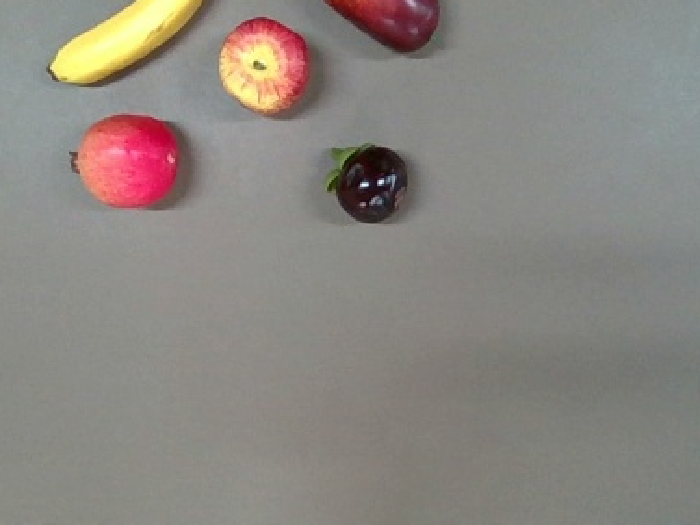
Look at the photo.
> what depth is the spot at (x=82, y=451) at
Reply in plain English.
About 0.661m from the camera.
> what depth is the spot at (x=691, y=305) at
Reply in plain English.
About 0.627m from the camera.
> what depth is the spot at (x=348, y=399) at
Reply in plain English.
About 0.647m from the camera.
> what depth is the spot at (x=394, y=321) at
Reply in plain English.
About 0.636m from the camera.
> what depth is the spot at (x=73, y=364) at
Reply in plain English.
About 0.649m from the camera.
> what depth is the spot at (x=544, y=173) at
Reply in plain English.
About 0.615m from the camera.
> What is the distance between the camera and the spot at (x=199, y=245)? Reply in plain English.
Somewhere near 0.630m.
